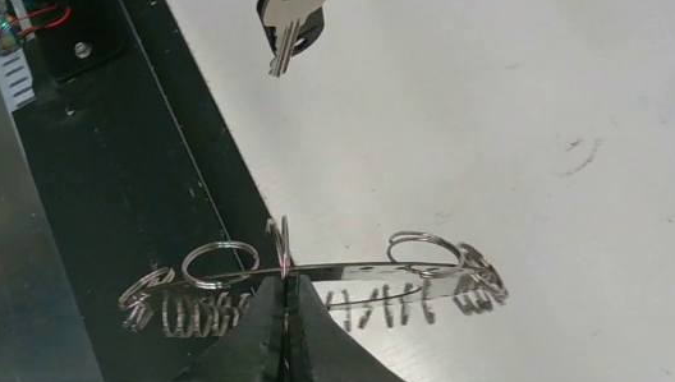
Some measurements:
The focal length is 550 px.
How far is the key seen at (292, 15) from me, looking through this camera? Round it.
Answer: 7in
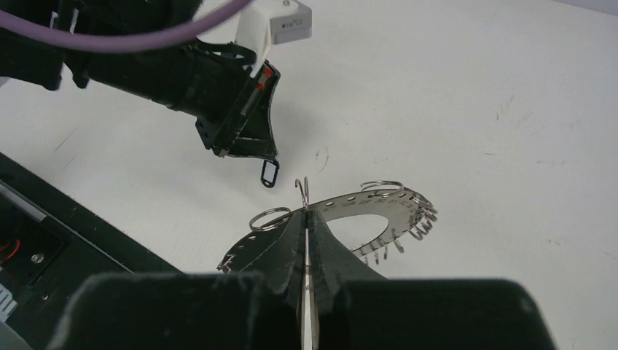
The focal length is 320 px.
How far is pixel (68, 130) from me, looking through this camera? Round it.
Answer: 21in
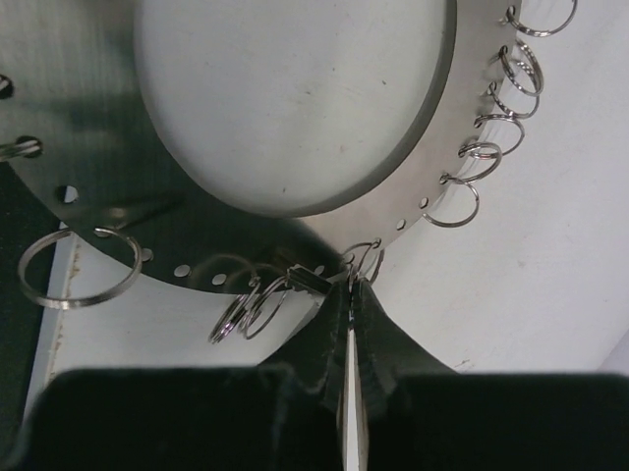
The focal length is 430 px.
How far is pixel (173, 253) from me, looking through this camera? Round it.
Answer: 4in
